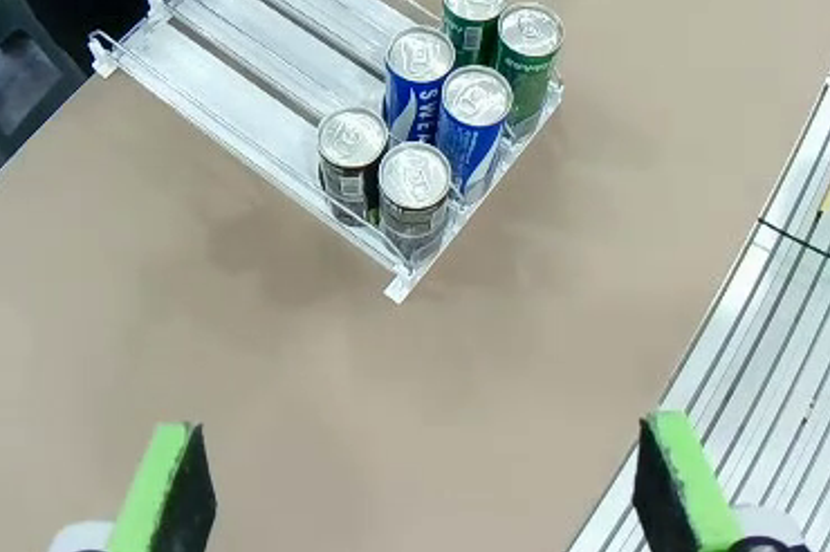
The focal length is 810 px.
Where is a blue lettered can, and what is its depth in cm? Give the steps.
Position in the image: (474, 95)
Endpoints: (438, 131), (503, 138)
Size in pixels = √((503 - 438)² + (138 - 131)²) = 65 px
Physical size ≈ 4.9 cm
Distance from the camera = focal length · physical size / size in pixels = 810 · 4.9 / 65 = 61.1 cm
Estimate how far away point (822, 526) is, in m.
0.711
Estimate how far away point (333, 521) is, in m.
0.581
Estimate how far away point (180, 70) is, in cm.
74.3
